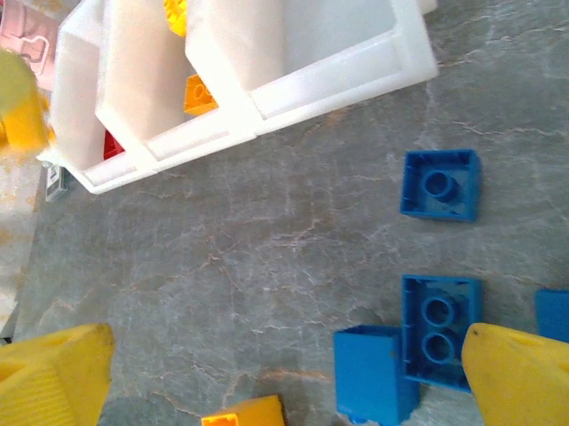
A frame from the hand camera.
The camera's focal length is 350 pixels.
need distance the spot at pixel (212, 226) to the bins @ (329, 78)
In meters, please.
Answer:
about 0.161 m
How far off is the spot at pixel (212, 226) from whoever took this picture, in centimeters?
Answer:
about 29.5 cm
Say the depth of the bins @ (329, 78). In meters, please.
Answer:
about 0.191 m
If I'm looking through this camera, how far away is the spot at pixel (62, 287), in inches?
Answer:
about 18.4 in
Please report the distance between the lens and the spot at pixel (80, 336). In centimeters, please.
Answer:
about 8.0 cm
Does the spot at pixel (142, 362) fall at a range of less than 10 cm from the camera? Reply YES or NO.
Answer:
NO
